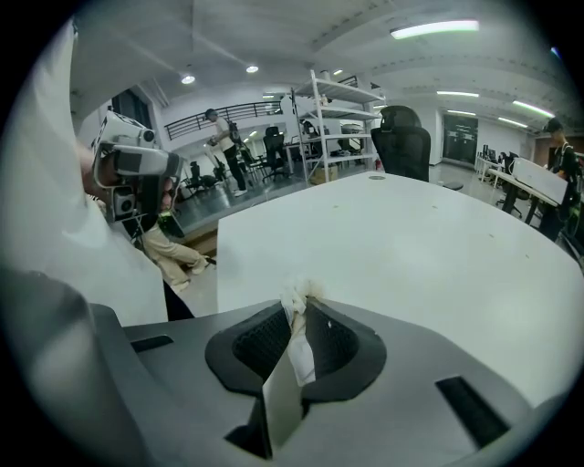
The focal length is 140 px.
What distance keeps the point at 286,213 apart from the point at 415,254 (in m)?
0.24

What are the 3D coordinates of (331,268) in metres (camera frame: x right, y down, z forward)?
(0.039, 0.041, 0.153)

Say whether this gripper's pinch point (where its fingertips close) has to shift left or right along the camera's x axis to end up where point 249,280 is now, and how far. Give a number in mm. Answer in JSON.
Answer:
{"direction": "left", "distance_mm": 53}

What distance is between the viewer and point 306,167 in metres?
2.37

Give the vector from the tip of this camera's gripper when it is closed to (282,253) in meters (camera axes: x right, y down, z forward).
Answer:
(-0.015, -0.025, 0.085)

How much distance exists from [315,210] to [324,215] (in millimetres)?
34

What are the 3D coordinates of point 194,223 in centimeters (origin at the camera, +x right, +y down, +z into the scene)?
(-174.8, -15.9, 200.7)

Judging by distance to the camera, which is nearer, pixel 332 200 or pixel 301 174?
pixel 332 200

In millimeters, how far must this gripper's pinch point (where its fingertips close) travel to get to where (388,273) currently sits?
108

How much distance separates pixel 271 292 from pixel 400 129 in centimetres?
100.4

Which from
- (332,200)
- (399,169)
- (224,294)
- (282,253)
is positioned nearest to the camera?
(224,294)

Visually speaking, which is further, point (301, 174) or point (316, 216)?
point (301, 174)

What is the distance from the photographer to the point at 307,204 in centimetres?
31.7

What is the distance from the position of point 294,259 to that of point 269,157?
3138 millimetres

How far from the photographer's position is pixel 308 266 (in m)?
0.16

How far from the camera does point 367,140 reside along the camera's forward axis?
2.88 metres

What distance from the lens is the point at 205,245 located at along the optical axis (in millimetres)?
1664

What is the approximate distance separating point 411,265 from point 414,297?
4.3 cm

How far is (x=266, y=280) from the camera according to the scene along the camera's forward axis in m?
0.15

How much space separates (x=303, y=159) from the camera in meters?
2.28

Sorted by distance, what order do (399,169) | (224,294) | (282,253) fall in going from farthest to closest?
(399,169)
(282,253)
(224,294)

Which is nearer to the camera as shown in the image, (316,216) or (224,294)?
(224,294)

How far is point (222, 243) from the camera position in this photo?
0.788ft

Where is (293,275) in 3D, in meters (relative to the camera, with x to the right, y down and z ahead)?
(-0.006, 0.048, 0.156)

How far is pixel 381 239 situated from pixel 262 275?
168mm

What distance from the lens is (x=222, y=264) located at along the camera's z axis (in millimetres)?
191
